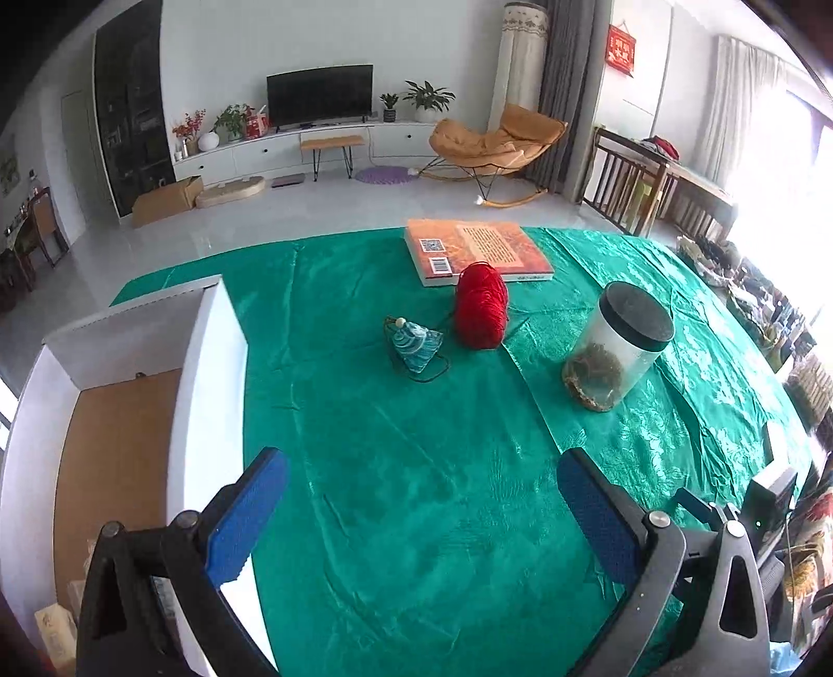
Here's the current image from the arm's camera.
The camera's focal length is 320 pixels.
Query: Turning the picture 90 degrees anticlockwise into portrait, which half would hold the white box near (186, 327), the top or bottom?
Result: Bottom
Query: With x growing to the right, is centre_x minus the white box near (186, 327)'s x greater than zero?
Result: Yes
